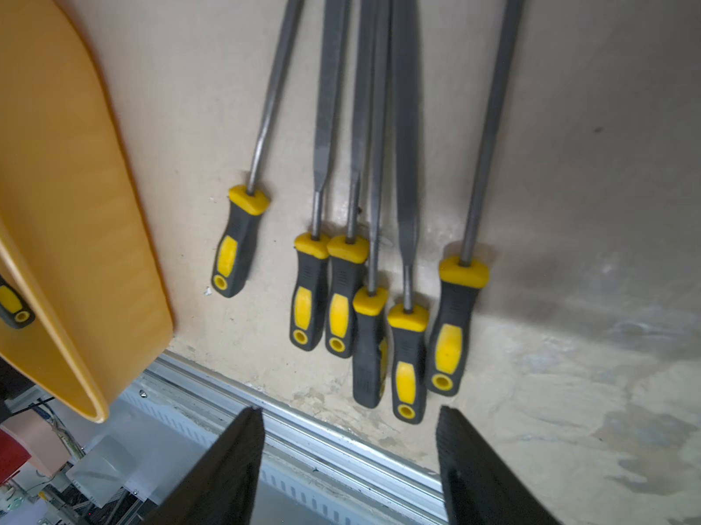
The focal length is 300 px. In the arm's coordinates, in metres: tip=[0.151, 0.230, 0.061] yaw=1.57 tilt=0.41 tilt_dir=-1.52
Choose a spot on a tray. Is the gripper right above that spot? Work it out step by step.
Tray: at (48, 182)
Going straight down, the gripper lands at: (390, 341)
Gap right in the picture ≈ -0.149 m
Gap up in the picture ≈ 0.056 m
Picture right, in the arm's axes = (cos(yaw), sin(yaw)) = (cos(1.57), sin(1.57)) = (0.001, 1.000)
Picture up, in the arm's axes = (-sin(yaw), cos(yaw)) = (-1.000, 0.001)
Move = gap right * picture right + gap up * picture up = -0.149 * (0.001, 1.000) + 0.056 * (-1.000, 0.001) = (-0.056, -0.149) m
Target = tip + move = (0.151, 0.230) + (-0.056, -0.149) = (0.095, 0.081) m
Length of the move = sqrt((-0.056)^2 + (-0.149)^2) = 0.159 m
Lined up (within 0.02 m)? 0.159 >= 0.02, so no
